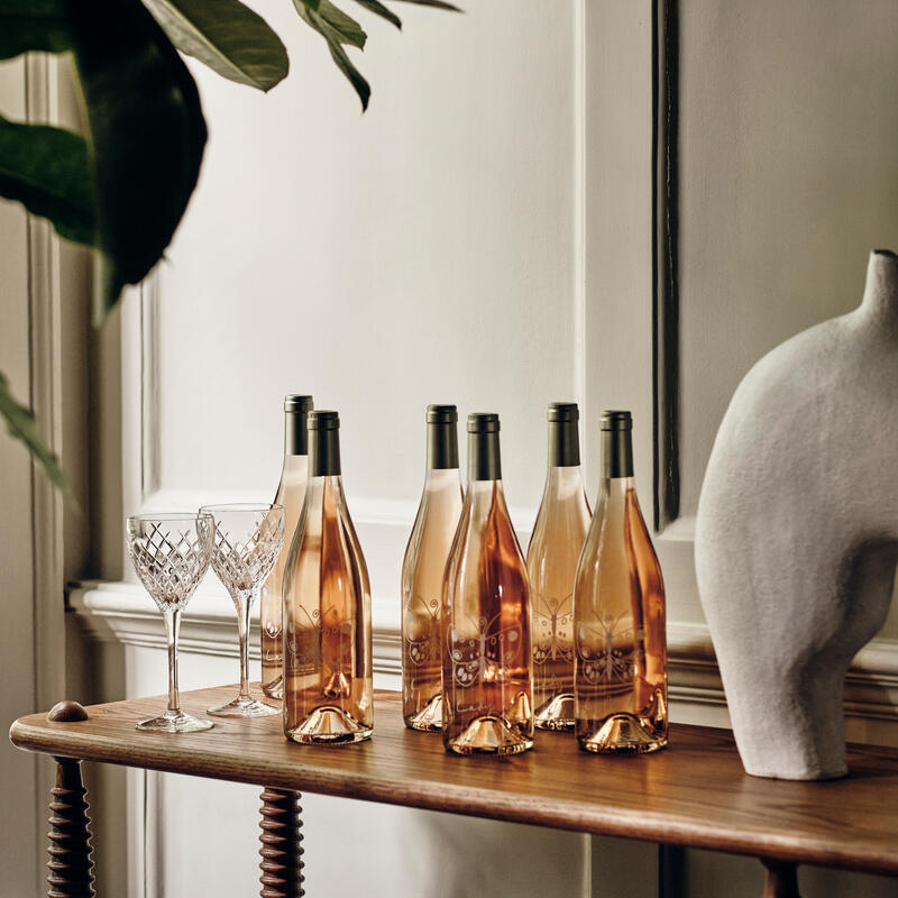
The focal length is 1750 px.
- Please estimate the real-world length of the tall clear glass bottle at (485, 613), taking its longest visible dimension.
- It comes to about 0.9 ft.
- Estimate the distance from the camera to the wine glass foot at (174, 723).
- It's about 5.3 ft away.
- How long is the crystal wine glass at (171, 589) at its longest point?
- It comes to about 0.7 ft.
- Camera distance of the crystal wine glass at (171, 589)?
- The depth is 5.4 ft.
